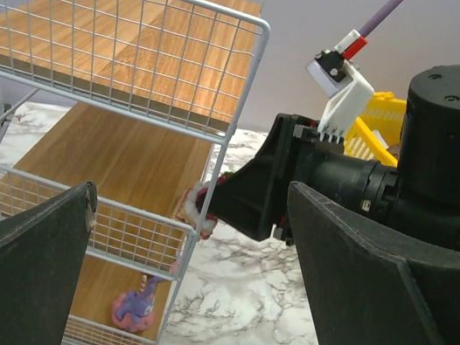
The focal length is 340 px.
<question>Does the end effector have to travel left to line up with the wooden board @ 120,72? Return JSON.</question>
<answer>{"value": true}</answer>
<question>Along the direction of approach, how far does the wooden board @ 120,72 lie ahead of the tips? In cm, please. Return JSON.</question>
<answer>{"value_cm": 10.4}</answer>
